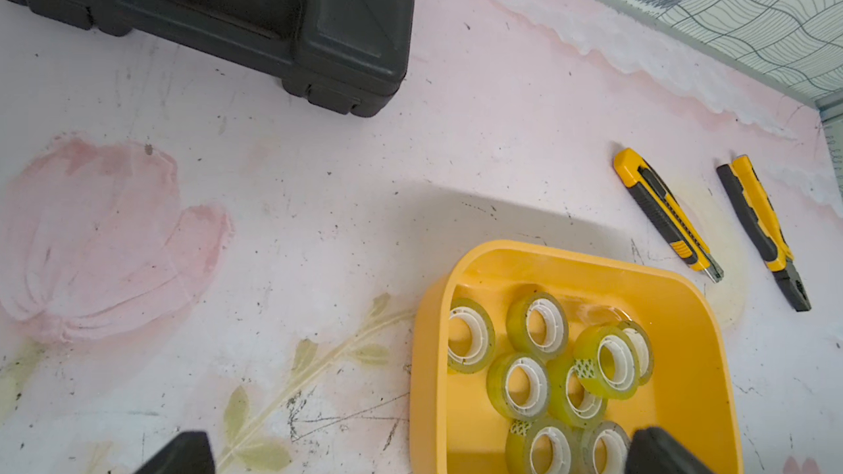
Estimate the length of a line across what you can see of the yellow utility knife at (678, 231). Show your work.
True size ≈ 15.8 cm
Endpoints: (620, 152), (716, 282)
Size in the image = √((716 - 620)² + (282 - 152)²) = 162 px
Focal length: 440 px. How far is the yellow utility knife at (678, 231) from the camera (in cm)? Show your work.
Distance from the camera = focal length × true size / size in the image = 440 × 15.8 / 162 = 42.9 cm
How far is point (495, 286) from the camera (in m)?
0.33
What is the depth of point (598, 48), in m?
0.48
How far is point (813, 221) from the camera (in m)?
0.58
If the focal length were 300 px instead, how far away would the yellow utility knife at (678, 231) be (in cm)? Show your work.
Distance from the camera = focal length × true size / size in the image = 300 × 15.8 / 162 = 29.3 cm
